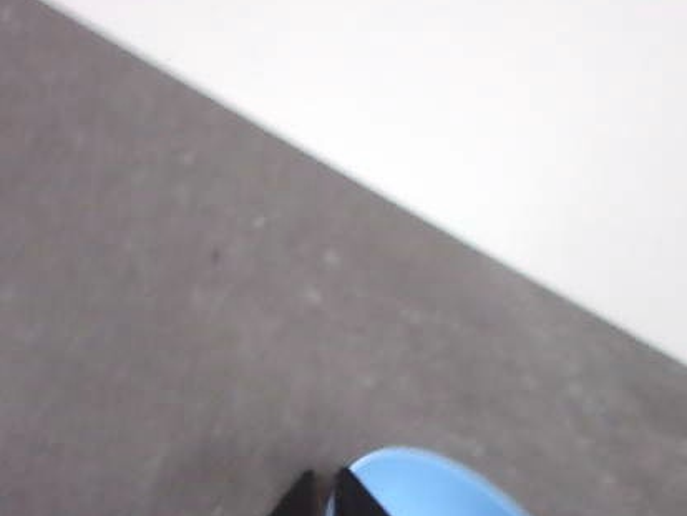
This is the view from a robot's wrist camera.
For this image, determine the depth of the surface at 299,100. Roughly 28.6in.
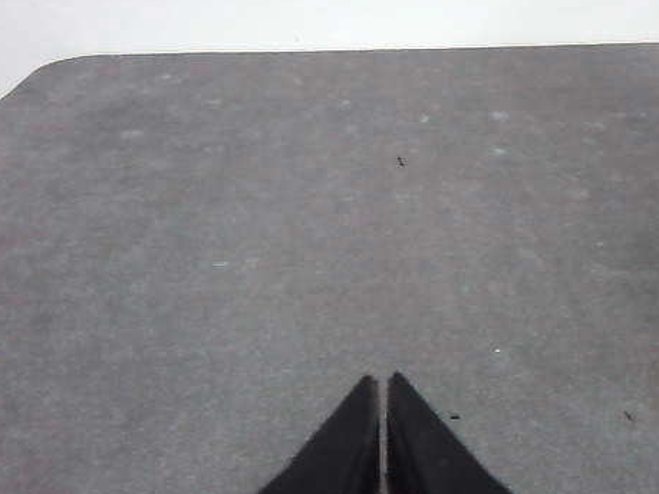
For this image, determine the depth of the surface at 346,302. Roughly 13.4in.
